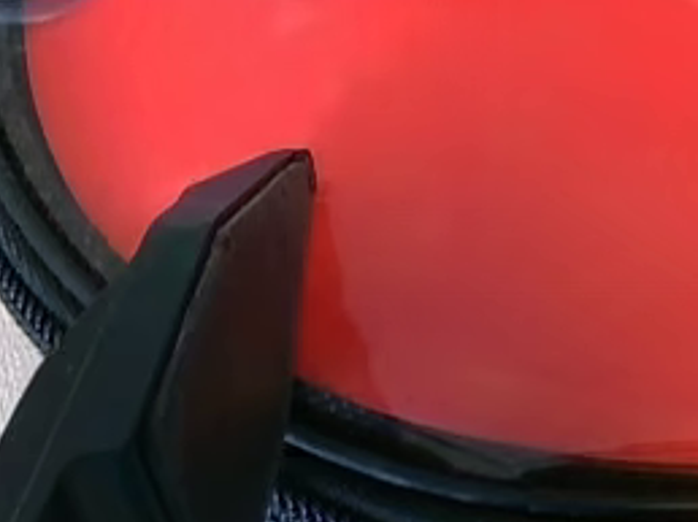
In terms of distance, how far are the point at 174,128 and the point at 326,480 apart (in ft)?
0.163

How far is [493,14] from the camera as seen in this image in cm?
13.4

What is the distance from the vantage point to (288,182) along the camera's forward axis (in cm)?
11.7

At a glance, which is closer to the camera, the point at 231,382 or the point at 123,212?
the point at 231,382

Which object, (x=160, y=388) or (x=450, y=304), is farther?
(x=450, y=304)

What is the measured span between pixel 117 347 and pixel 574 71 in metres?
0.066

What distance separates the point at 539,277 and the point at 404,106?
0.028 m

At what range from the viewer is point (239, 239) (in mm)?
103

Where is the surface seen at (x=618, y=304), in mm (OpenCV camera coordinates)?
(29, 5, 115)

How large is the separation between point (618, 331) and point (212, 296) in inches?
1.75

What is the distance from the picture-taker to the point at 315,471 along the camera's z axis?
0.378ft

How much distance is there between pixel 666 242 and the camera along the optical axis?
117 mm

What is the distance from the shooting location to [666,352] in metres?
0.112

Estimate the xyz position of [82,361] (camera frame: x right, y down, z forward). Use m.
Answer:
(-0.020, 0.007, 0.089)

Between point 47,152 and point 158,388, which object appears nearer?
point 158,388

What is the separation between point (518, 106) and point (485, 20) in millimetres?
14

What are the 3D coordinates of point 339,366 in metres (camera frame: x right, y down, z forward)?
(-0.001, 0.011, 0.121)

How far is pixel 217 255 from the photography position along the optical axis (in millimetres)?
99

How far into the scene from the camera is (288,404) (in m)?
0.113

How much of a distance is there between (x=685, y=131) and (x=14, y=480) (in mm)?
80

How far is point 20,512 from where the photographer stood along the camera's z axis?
77mm
